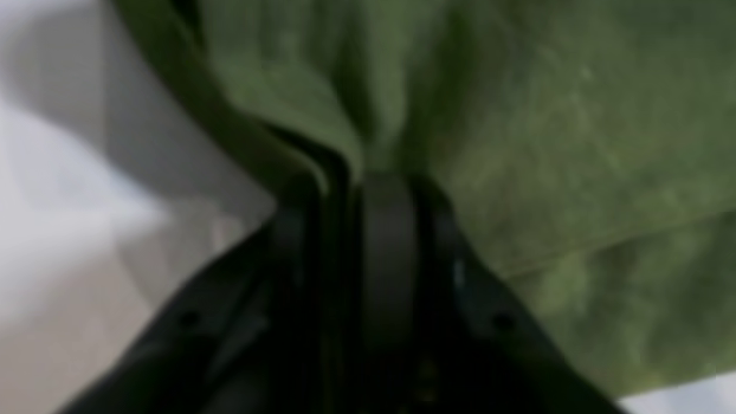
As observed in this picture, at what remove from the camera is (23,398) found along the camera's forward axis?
119mm

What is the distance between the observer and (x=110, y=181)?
0.407 feet

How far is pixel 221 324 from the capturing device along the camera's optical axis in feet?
0.27

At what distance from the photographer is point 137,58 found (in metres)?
0.13

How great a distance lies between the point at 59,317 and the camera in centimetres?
12.1

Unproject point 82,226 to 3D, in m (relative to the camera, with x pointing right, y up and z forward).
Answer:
(-0.055, -0.004, 0.123)

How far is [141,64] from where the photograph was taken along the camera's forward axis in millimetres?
126

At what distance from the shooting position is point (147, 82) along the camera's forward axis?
0.13 m

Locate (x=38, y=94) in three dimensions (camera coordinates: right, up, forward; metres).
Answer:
(-0.063, 0.021, 0.123)

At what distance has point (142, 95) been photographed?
126 mm

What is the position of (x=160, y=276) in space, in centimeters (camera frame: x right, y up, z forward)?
(-4.1, -1.4, 12.4)

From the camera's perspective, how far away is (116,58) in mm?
126
